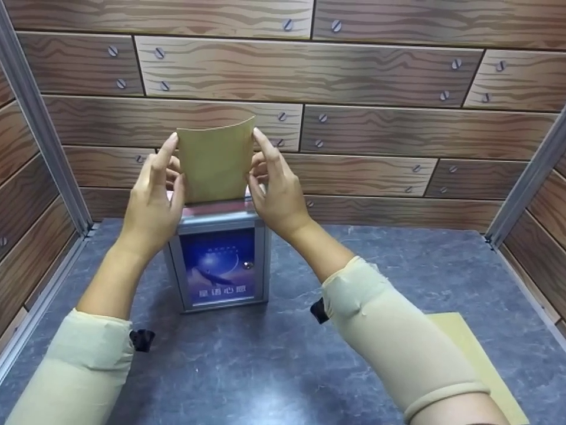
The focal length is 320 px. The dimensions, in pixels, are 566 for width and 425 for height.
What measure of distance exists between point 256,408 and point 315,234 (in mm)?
337

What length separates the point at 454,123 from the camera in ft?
2.50

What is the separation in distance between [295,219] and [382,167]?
440 millimetres

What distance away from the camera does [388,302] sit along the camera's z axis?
16.19 inches

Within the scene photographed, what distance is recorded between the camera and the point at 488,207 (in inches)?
36.53

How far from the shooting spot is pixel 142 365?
1.982ft

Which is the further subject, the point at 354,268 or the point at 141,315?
the point at 141,315

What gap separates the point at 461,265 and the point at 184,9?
874 millimetres

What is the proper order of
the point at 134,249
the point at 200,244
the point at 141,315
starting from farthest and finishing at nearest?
the point at 141,315
the point at 200,244
the point at 134,249

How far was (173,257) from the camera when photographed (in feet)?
1.88

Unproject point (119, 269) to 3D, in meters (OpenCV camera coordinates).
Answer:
(-0.212, 0.073, 0.407)

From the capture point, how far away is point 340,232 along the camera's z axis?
0.92m

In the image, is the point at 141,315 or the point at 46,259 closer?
the point at 141,315

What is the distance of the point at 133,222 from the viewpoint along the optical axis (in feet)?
1.38

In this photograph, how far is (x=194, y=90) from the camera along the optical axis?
68.4cm

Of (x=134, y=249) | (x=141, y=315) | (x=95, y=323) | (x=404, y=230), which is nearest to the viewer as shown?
(x=95, y=323)

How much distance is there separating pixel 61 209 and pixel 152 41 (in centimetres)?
51.1

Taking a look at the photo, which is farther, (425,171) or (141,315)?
(425,171)

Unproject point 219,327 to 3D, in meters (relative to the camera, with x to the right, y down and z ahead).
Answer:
(-0.133, 0.242, 0.673)

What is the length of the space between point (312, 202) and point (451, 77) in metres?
0.43

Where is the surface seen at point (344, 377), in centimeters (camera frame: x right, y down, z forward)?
(11.5, 31.1, 61.7)

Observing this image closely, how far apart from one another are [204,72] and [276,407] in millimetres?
661

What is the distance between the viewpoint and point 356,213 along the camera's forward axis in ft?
3.03
